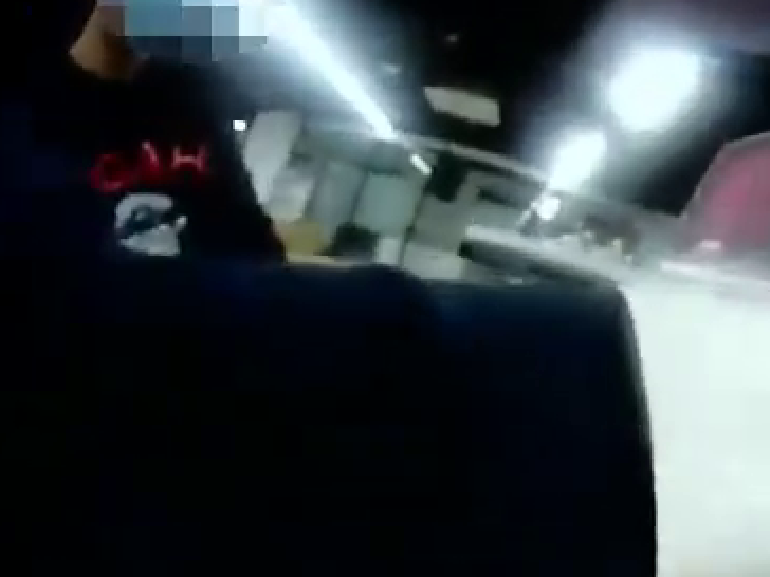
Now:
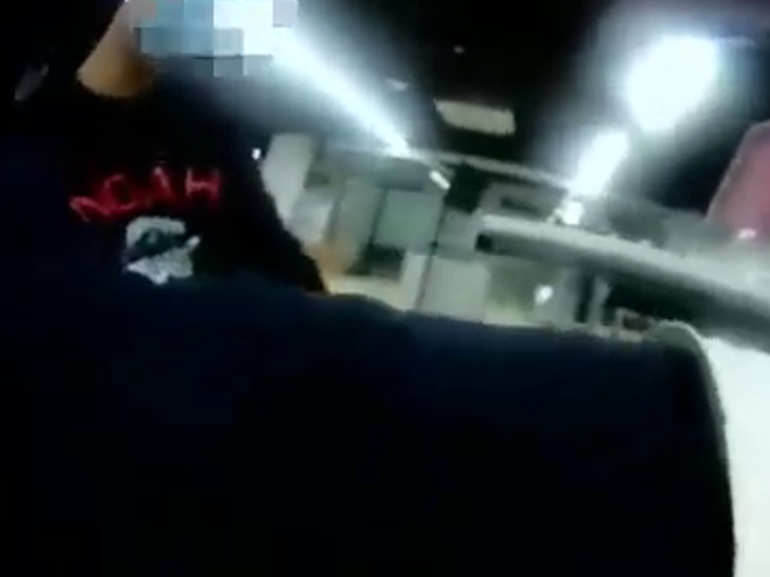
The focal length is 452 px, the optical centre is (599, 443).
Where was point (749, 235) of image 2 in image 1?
[716, 246]
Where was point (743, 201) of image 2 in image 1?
[713, 212]
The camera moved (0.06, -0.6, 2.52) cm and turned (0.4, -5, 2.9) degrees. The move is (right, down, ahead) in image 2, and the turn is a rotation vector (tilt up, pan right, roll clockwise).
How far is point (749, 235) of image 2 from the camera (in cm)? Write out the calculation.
Match in image 1: (716, 246)
Lens distortion: too large to triangulate
Depth by eye ≈ 41.6 cm
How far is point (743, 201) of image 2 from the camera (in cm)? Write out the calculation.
Match in image 1: (713, 212)
Lens distortion: too large to triangulate
Depth by eye ≈ 44.4 cm
